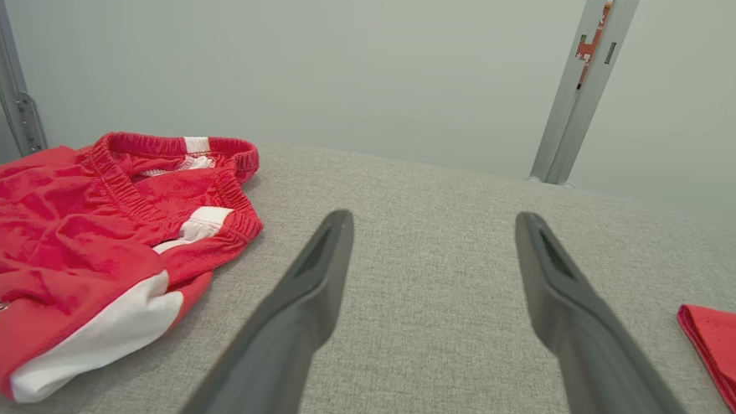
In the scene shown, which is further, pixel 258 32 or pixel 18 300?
pixel 258 32

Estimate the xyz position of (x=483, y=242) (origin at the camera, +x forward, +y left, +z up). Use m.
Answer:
(0.319, -0.092, -0.028)

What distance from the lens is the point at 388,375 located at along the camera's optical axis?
217 millimetres

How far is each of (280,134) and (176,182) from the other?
0.47 metres

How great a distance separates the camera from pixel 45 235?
0.26 meters

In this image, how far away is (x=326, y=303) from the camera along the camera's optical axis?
3.29 inches

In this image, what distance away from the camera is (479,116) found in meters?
0.70

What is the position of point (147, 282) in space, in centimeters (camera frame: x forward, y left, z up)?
(20.6, 10.3, -3.6)

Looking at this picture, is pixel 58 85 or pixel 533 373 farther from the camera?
pixel 58 85

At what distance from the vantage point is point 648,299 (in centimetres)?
27.4

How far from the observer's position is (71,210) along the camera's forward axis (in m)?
0.30

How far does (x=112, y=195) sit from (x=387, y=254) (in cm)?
19.9

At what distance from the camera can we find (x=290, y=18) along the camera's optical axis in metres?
0.68

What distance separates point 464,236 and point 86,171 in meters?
0.28

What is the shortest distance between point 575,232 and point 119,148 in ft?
1.24

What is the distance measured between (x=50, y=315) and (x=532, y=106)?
68.1 cm

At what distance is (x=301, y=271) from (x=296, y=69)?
68.9 cm

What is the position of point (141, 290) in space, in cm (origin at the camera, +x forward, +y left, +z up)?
(20.0, 10.3, -3.8)

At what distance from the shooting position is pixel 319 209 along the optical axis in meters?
0.34

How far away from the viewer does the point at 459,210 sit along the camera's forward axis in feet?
1.18

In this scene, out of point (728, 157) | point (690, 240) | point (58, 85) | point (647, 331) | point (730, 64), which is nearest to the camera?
point (647, 331)

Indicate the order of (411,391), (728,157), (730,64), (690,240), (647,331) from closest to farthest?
1. (411,391)
2. (647,331)
3. (690,240)
4. (730,64)
5. (728,157)

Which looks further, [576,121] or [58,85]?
[58,85]
